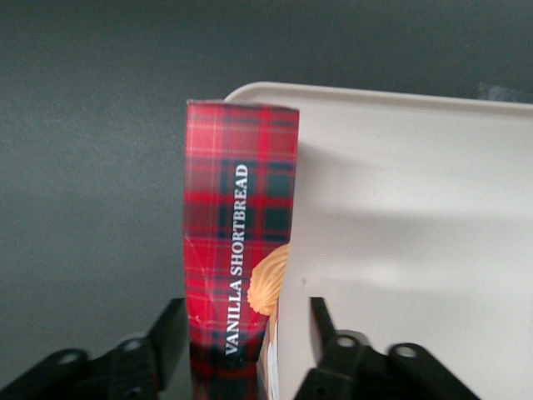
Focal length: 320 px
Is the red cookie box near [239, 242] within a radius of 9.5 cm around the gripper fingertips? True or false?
True.
